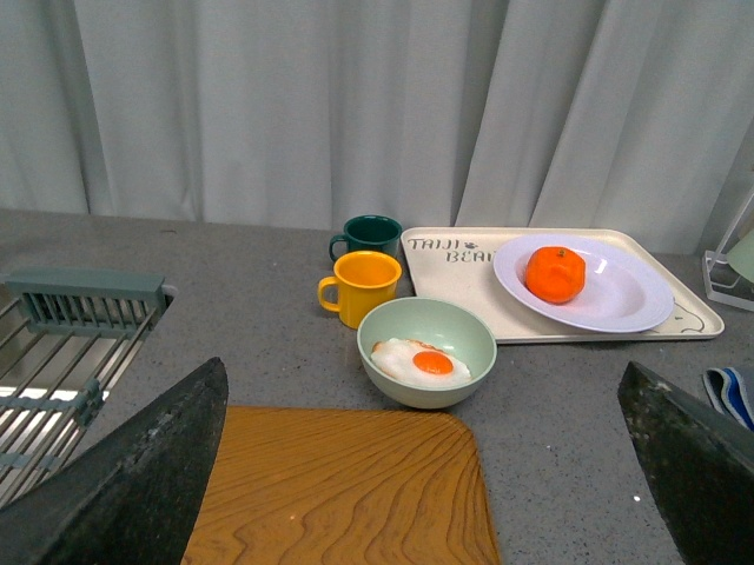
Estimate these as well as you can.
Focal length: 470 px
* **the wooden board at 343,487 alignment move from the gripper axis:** 3.5 cm to the left and 25.0 cm down
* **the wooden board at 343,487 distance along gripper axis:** 16.4 cm
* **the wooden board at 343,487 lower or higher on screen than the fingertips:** lower
